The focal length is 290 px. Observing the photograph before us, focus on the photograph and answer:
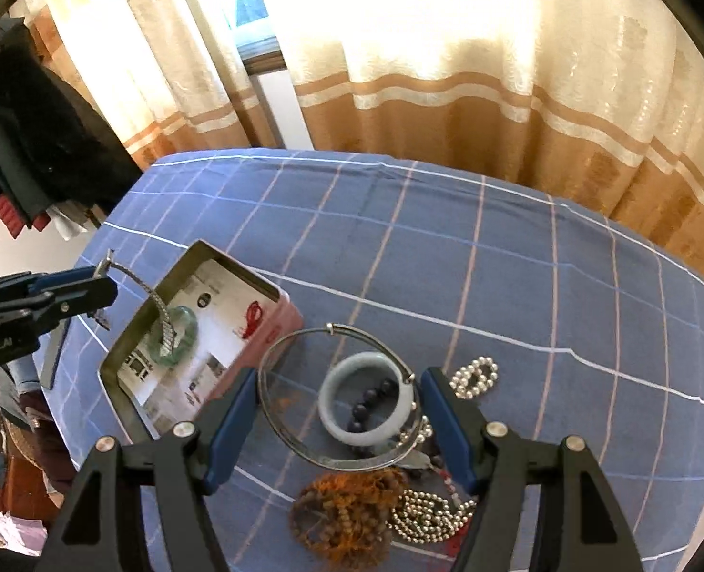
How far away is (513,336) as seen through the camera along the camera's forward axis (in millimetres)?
218

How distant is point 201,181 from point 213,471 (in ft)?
1.569

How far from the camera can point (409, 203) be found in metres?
0.311

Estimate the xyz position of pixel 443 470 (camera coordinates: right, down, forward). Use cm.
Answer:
(6.7, 13.1, 17.2)

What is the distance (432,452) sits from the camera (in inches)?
7.15

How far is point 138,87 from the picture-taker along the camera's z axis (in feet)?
1.996

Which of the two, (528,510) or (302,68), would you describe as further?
(302,68)

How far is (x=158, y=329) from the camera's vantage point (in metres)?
0.274

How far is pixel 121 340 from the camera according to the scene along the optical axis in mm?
240

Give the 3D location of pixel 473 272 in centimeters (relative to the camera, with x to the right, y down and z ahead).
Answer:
(11.3, -1.3, 25.6)

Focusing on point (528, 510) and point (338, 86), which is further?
point (338, 86)

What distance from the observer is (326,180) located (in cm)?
35.3

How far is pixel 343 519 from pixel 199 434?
138 mm

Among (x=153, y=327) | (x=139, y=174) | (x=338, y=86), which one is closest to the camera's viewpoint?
(x=153, y=327)

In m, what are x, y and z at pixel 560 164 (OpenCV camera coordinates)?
(0.473, -0.276, 0.492)

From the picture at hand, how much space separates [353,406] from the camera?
8.48 inches

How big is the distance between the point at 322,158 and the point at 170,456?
39.0cm

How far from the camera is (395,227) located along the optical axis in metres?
0.299

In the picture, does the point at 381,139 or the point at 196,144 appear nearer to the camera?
the point at 381,139

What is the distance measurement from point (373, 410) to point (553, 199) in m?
0.310

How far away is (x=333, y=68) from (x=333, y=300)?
2.004 feet

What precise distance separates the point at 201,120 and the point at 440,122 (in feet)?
2.150

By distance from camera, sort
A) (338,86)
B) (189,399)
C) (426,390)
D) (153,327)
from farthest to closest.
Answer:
1. (338,86)
2. (153,327)
3. (189,399)
4. (426,390)
